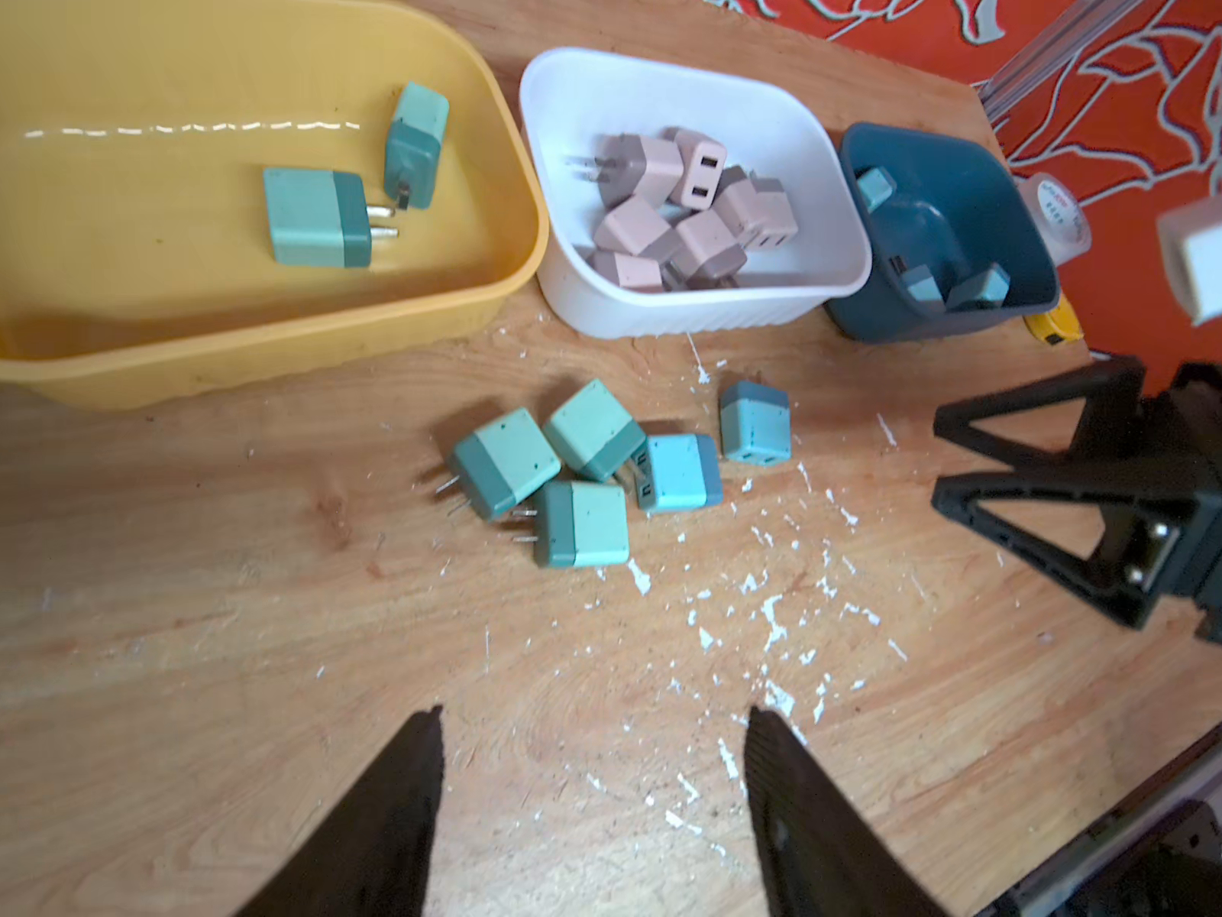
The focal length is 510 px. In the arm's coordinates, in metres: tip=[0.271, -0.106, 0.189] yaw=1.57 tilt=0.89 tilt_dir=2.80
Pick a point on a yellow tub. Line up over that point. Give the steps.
Yellow tub: pixel (68, 135)
Where the gripper would land: (451, 680)
Error right in the image ≈ -0.202 m
Error up in the image ≈ 0.229 m
Image right, in the arm's axes = (cos(yaw), sin(yaw)) = (cos(1.57), sin(1.57)) = (0.001, 1.000)
Image up, in the arm's axes = (-sin(yaw), cos(yaw)) = (-1.000, 0.001)
Move = error right · image right + error up · image up = -0.202 · (0.001, 1.000) + 0.229 · (-1.000, 0.001) = (-0.229, -0.202) m
Target = tip + move = (0.271, -0.106) + (-0.229, -0.202) = (0.042, -0.308) m
Length of the move = √((-0.229)² + (-0.202)²) = 0.305 m
Already lined up (within 0.02 m)? 0.305 ≥ 0.02, so no
